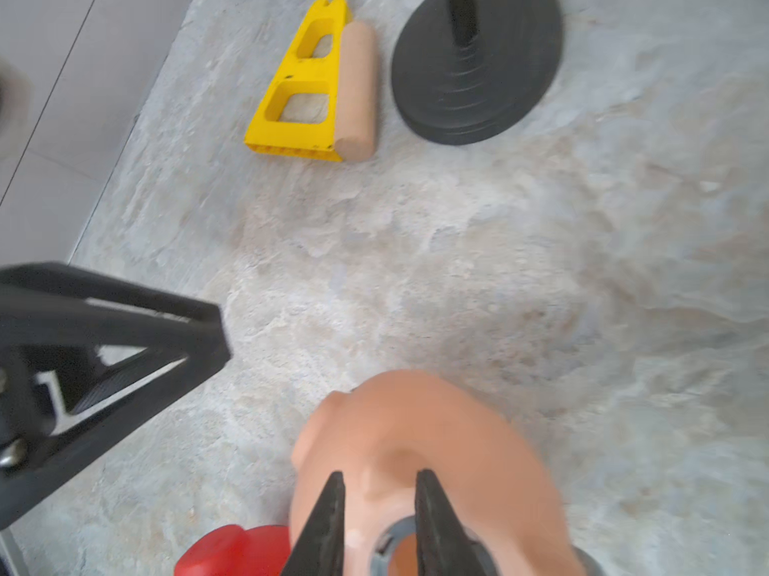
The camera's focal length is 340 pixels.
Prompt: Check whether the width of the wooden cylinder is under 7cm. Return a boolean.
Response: True

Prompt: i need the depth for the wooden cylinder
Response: 24.6cm.

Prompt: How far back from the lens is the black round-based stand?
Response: 22.6cm.

